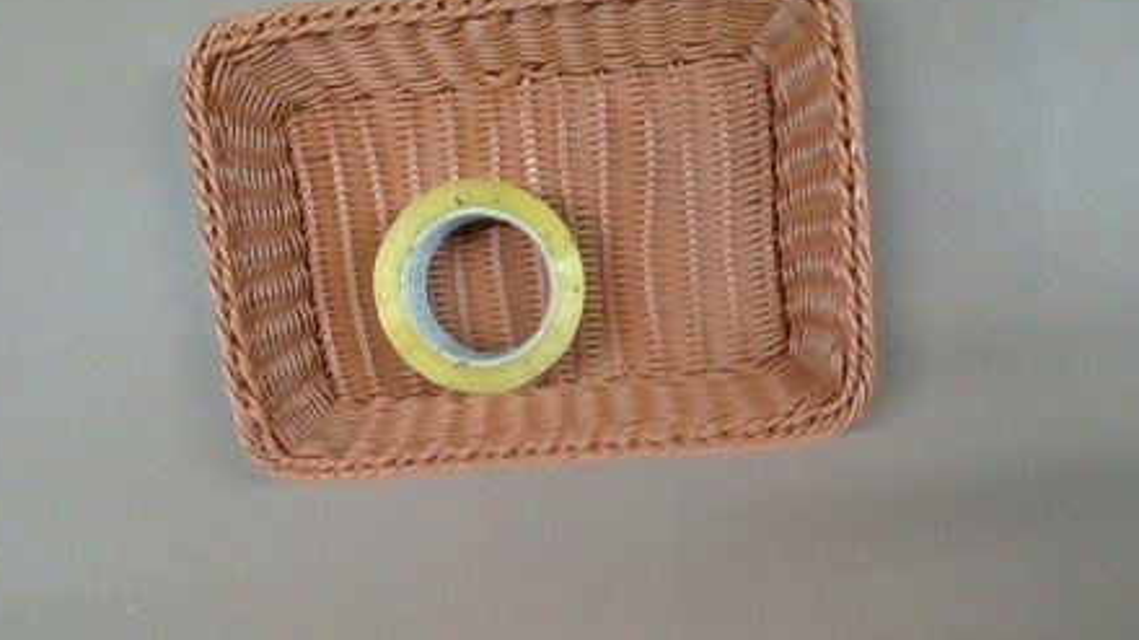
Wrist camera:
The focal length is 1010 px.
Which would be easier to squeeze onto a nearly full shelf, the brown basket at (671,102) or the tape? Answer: The tape.
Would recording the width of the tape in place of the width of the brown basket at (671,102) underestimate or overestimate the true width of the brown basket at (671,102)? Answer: Underestimate.
